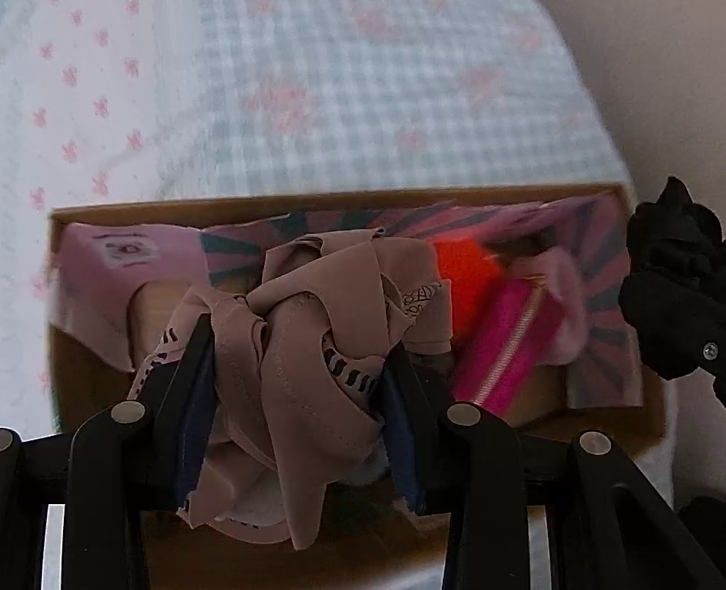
what is distance of the magenta zip pouch at (510, 346) to the camera
(in cm) Reply in plain English.
Close to 22.8 centimetres.

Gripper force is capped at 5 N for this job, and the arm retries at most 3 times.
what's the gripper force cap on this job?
5 N

Taking depth into account, what's the distance between the magenta zip pouch at (510, 346) and the open cardboard box at (656, 412), in cm? Reply in plain English.
Straight line: 11.7 centimetres.

Tell me the distance from the viewpoint to the open cardboard box at (656, 412). (in cm) Reply in plain English.
Roughly 23.0 centimetres from the viewpoint.

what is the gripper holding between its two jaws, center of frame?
It's a crumpled dusty-pink cloth with some dark markings on it.

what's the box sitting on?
patterned, checked and floral fabric

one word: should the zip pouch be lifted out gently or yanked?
Gently

